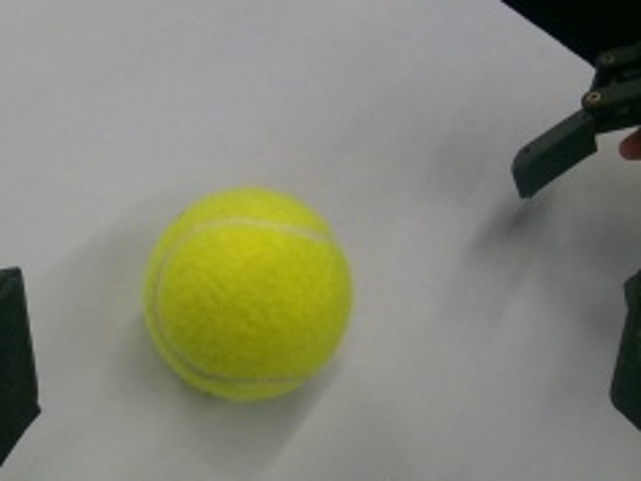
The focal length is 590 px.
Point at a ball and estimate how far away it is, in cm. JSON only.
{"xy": [251, 292], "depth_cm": 16.0}
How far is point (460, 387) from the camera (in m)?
0.243
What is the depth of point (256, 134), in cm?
27.8
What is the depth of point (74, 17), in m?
0.277
